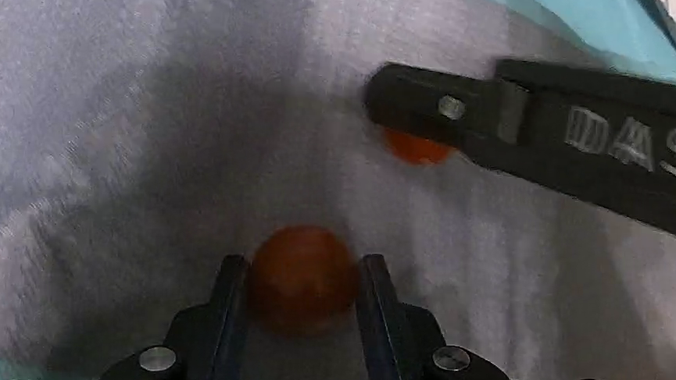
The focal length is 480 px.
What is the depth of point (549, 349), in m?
0.154
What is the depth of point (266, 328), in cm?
12.4
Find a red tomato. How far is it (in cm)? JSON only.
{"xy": [302, 277], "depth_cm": 11.1}
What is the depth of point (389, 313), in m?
0.093
